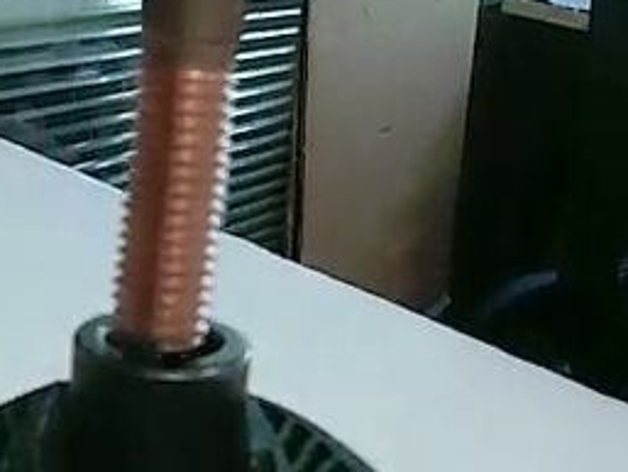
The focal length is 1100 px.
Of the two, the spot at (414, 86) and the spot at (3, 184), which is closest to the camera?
spot at (3, 184)
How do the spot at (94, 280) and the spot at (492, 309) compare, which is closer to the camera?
spot at (94, 280)
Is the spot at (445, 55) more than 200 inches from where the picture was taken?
no
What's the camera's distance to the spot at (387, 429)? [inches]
17.1
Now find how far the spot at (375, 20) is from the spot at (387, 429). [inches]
52.9
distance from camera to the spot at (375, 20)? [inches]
67.4
